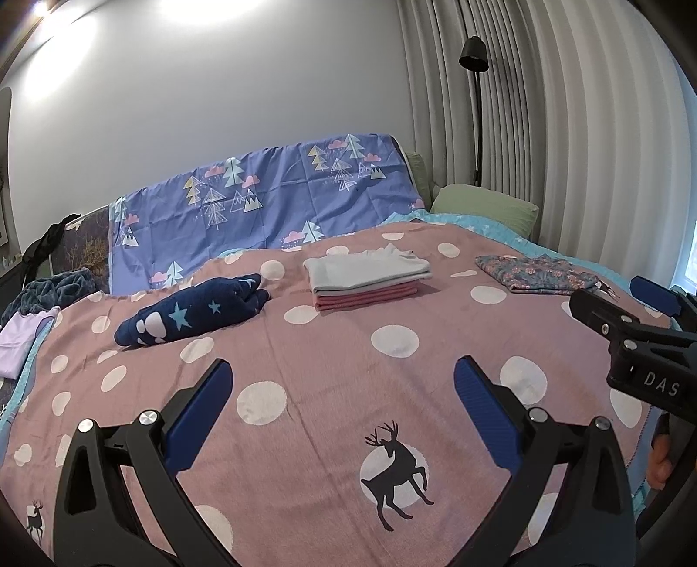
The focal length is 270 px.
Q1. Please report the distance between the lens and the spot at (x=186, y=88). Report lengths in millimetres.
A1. around 909 mm

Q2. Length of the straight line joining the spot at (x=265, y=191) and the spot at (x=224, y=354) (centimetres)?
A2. around 86.9 cm

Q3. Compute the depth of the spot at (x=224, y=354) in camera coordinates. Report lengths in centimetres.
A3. around 39.1 cm

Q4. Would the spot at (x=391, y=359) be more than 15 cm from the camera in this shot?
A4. yes

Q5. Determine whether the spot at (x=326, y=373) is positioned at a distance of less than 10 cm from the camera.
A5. no

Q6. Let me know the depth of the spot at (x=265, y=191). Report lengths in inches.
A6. around 42.5 in

